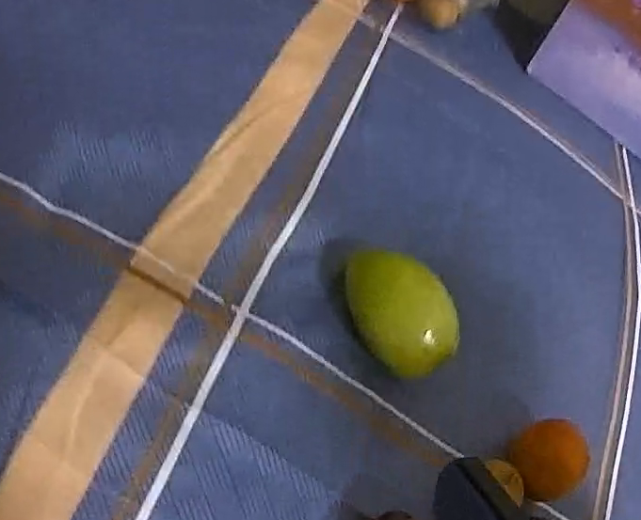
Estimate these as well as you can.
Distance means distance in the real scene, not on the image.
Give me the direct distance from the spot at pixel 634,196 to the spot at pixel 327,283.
around 0.269 m

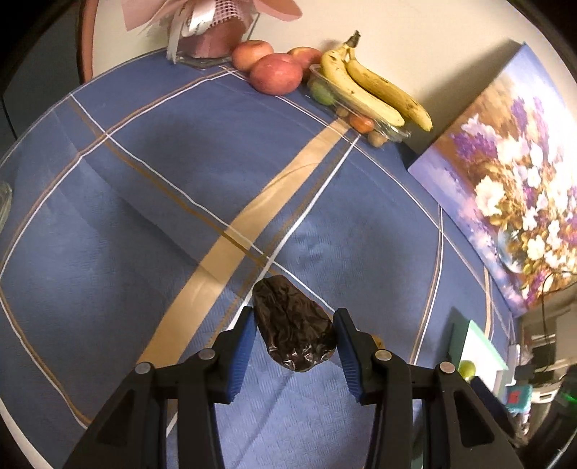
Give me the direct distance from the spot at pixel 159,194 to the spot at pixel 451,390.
around 0.225 m

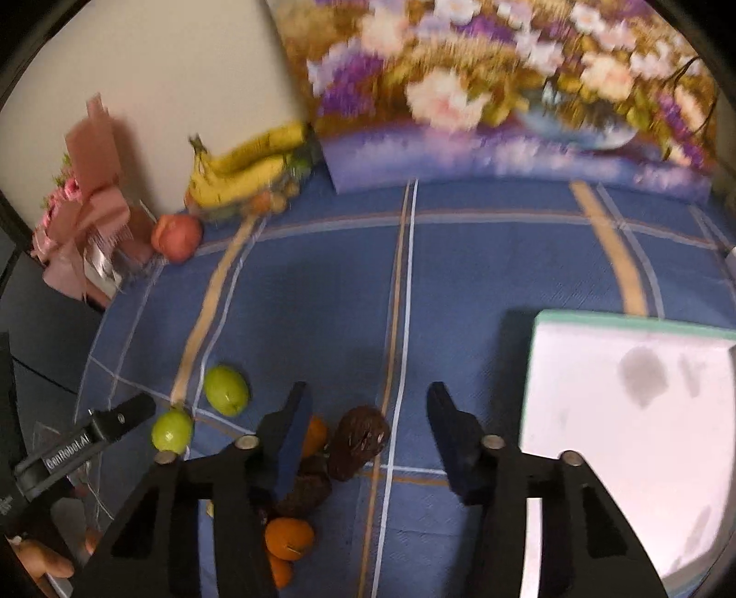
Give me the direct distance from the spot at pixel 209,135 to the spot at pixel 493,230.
around 0.437 m

